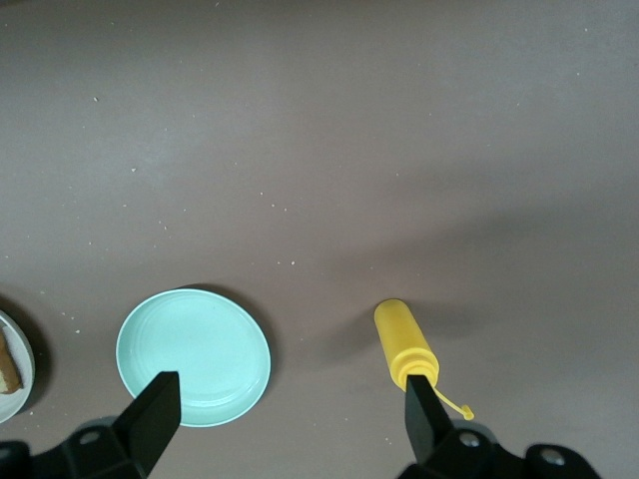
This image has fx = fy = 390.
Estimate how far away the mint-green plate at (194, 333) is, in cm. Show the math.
Physical size ≈ 19.7 cm
Edges: (128, 317), (261, 394)
Size in pixels = √((261 - 128)² + (394 - 317)²) = 154 px
Distance = focal length × physical size / size in pixels = 390 × 19.7 / 154 = 49.9 cm
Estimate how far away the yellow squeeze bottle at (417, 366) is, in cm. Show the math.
Physical size ≈ 4.7 cm
Edges: (393, 381), (434, 356)
Size in pixels = √((434 - 393)² + (381 - 356)²) = 48 px
Distance = focal length × physical size / size in pixels = 390 × 4.7 / 48 = 38.2 cm
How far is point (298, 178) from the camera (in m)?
0.467
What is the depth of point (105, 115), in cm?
45.2
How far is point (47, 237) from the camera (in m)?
0.486
